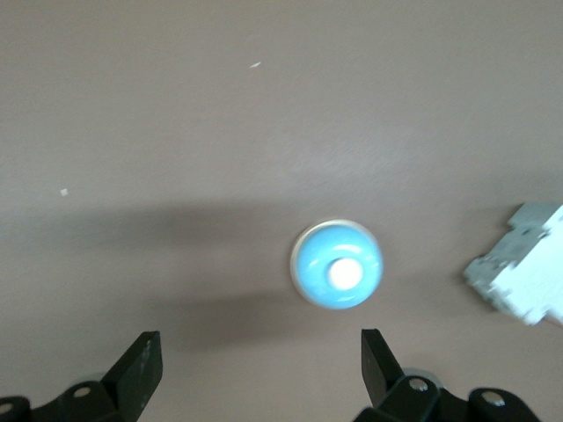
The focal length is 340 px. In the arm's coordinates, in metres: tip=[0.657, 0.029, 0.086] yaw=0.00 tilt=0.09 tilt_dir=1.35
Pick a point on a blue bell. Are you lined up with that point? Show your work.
Blue bell: at (337, 264)
Where the gripper would land: (265, 289)
Gap right in the picture: about 0.046 m
Gap up in the picture: about 0.025 m
Picture right, in the arm's axes = (cos(yaw), sin(yaw)) = (cos(0.00), sin(0.00)) = (1.000, 0.000)
Picture up, in the arm's axes = (-sin(yaw), cos(yaw)) = (0.000, 1.000)
Move = gap right * picture right + gap up * picture up = 0.046 * (1.000, 0.000) + 0.025 * (0.000, 1.000) = (0.046, 0.025) m
Target = tip + move = (0.657, 0.029) + (0.046, 0.025) = (0.703, 0.054) m
Distance to move = sqrt(0.046^2 + 0.025^2) = 0.052 m
Lined up (within 0.02 m)? 0.052 >= 0.02, so no
